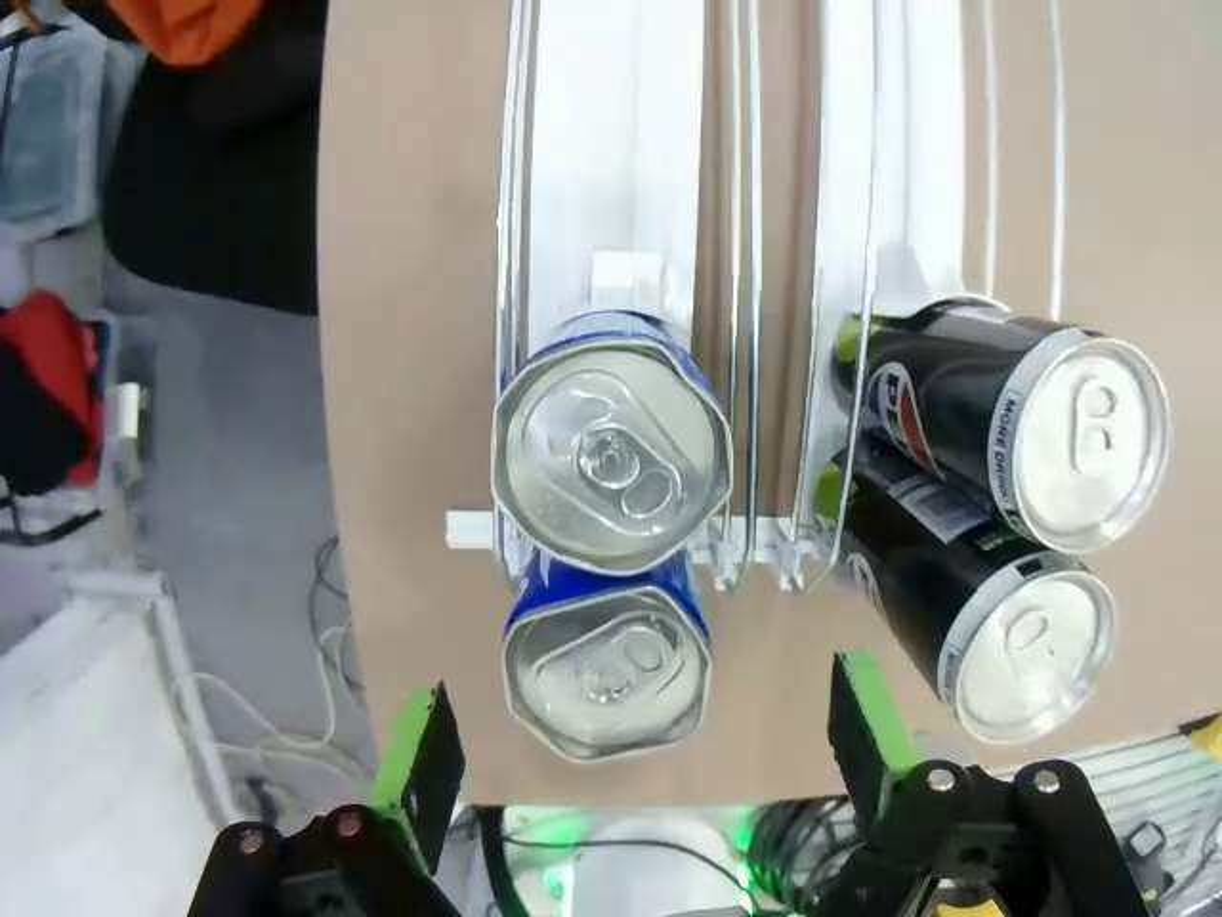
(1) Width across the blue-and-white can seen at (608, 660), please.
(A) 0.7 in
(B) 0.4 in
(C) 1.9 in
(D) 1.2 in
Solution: (C)
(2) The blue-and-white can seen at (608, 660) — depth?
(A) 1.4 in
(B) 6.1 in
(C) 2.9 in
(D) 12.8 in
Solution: (B)
